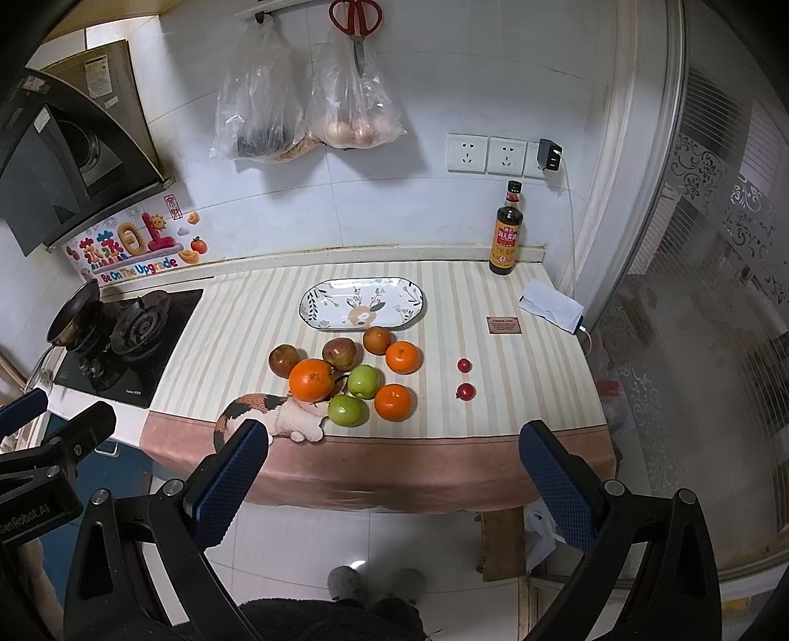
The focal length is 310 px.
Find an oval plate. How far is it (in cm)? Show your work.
Pixel: (390, 301)
Endpoints: (299, 305), (422, 301)
Size in the image = sqrt((422 - 299)^2 + (305 - 301)^2) = 123 px
True size: about 28.0 cm
Depth = focal length * true size / size in the image = 310 * 28.0 / 123 = 70.6 cm
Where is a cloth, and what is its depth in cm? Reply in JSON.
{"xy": [541, 299], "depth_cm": 65.4}
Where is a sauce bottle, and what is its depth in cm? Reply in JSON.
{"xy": [508, 217], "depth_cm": 62.6}
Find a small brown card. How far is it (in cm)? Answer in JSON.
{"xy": [497, 323], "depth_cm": 64.6}
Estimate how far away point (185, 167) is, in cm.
55.4
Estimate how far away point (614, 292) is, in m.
0.61
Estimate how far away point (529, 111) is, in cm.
46.8
